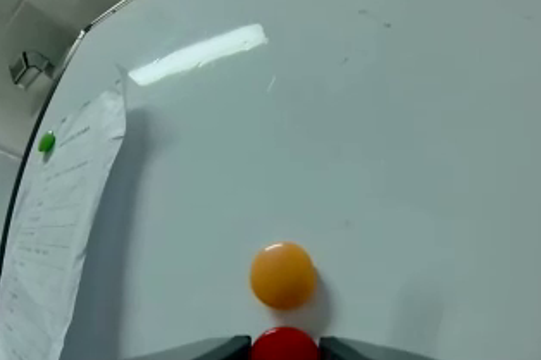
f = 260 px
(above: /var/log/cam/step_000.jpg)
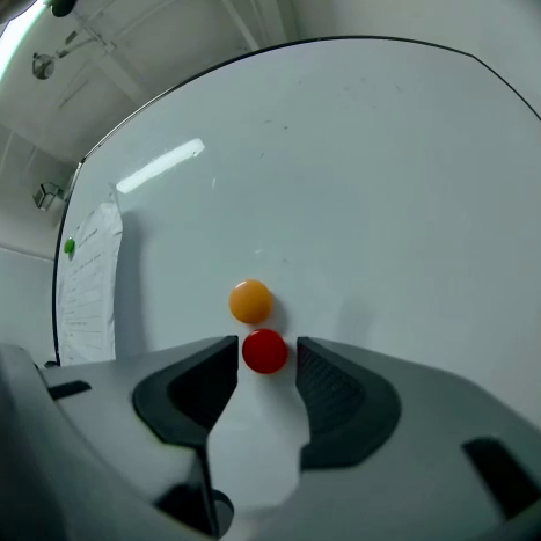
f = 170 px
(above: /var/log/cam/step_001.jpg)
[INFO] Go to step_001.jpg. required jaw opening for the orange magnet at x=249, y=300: 2.8cm
